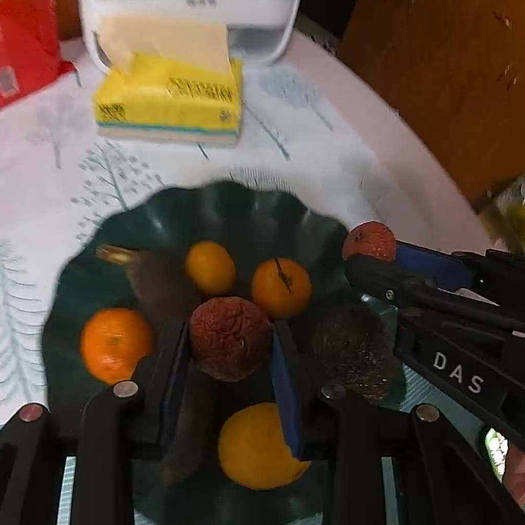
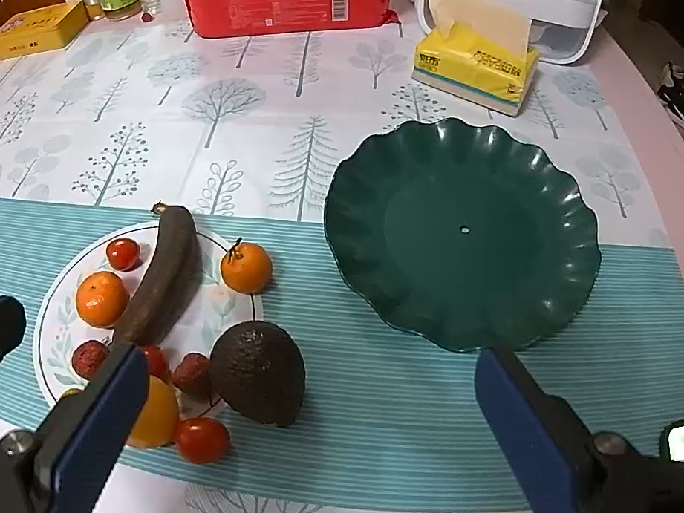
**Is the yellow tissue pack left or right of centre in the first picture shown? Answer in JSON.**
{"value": "left"}

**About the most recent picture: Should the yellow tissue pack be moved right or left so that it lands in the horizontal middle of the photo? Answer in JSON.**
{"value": "left"}

